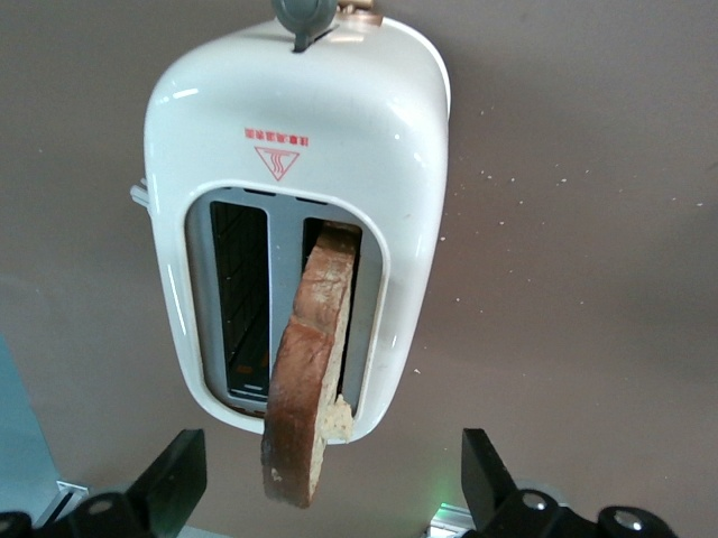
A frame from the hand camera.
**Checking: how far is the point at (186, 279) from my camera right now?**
Close to 20.5 centimeters.

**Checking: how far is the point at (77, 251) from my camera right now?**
Close to 41.8 centimeters.

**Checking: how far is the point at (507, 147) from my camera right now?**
Close to 30.8 centimeters.

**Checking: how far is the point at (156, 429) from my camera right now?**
Close to 57.9 centimeters.

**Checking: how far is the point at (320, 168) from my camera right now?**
Close to 16.3 centimeters.

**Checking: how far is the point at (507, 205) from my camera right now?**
Close to 33.3 centimeters.

